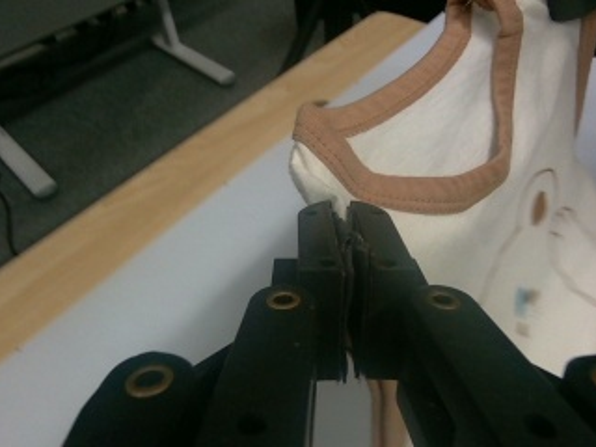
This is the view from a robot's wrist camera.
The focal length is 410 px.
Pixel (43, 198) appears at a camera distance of 1265 mm.
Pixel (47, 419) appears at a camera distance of 252 mm.
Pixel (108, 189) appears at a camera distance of 1277 mm.
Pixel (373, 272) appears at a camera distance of 80 mm.
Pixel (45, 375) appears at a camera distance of 270 mm.
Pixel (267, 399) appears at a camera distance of 53 mm.
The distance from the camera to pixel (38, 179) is 1267 mm.
